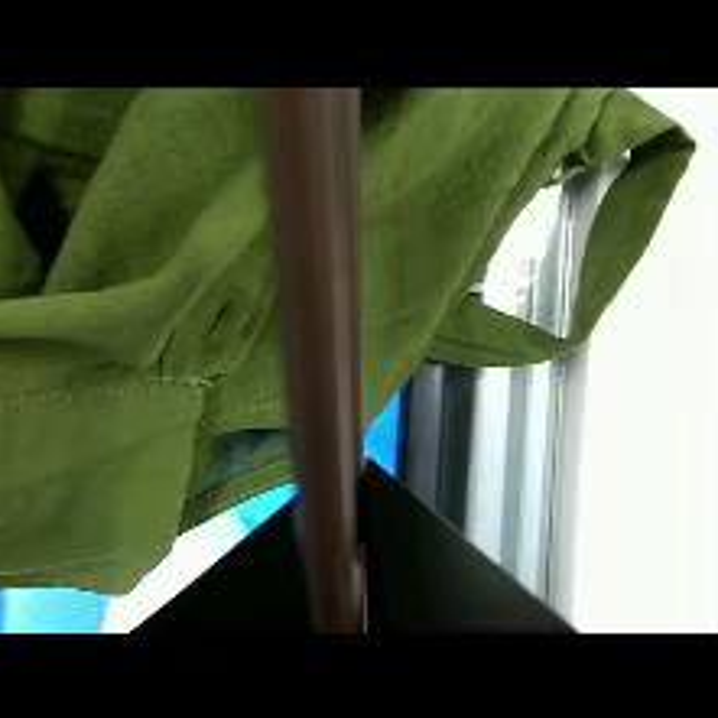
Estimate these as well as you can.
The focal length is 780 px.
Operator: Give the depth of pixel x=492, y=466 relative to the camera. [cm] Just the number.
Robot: 30.2
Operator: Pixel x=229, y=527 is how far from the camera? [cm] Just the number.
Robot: 26.1
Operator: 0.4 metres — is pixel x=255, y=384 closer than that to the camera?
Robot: yes
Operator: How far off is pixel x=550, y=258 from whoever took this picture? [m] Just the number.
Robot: 0.307
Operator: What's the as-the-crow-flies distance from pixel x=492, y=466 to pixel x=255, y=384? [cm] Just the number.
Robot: 11.6
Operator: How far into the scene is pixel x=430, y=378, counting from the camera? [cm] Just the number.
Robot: 29.3
